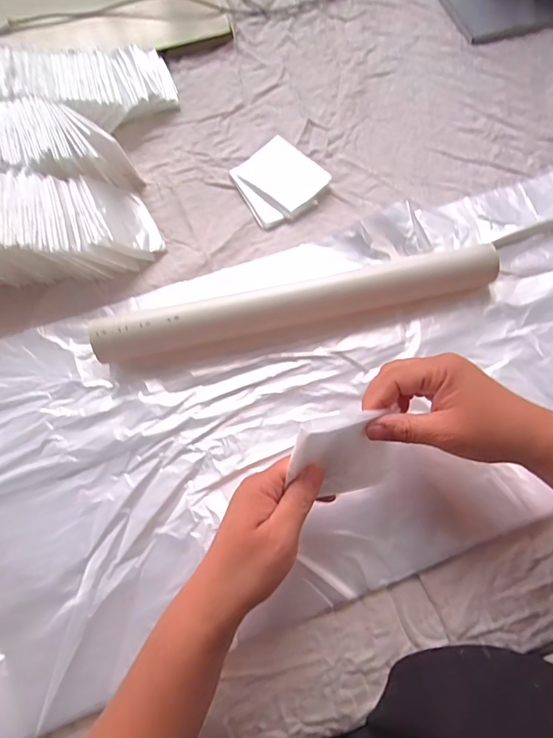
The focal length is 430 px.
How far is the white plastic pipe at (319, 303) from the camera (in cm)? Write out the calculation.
Edge pixels: (91, 345), (499, 262)
Actual size ≈ 37.3 cm
Size in the image = sqrt((499 - 91)^2 + (345 - 262)^2) = 416 px
Depth = focal length * actual size / size in the image = 430 * 37.3 / 416 = 38.6 cm
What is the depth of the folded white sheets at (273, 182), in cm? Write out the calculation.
Edge pixels: (257, 222), (326, 170)
Actual size ≈ 9.2 cm
Size in the image = sqrt((326 - 257)^2 + (222 - 170)^2) = 86 px
Depth = focal length * actual size / size in the image = 430 * 9.2 / 86 = 46.0 cm
